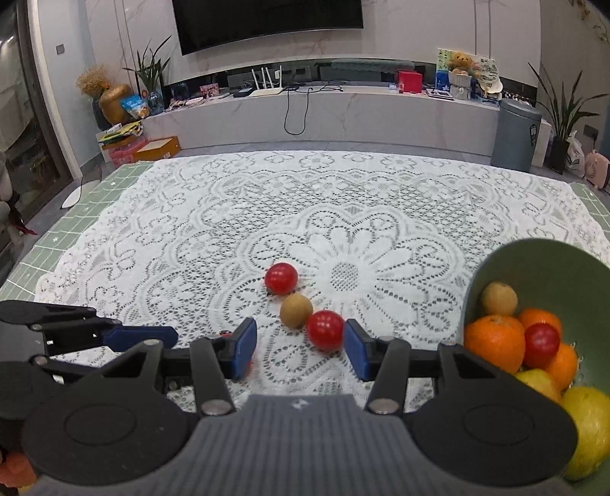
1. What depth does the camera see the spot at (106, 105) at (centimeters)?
167 cm
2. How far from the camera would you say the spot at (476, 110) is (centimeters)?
121 cm
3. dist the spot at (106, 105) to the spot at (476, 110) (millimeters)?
2619 mm
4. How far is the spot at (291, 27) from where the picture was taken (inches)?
51 in
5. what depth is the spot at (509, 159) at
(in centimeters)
115 cm
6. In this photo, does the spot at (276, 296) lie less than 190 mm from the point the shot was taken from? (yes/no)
no
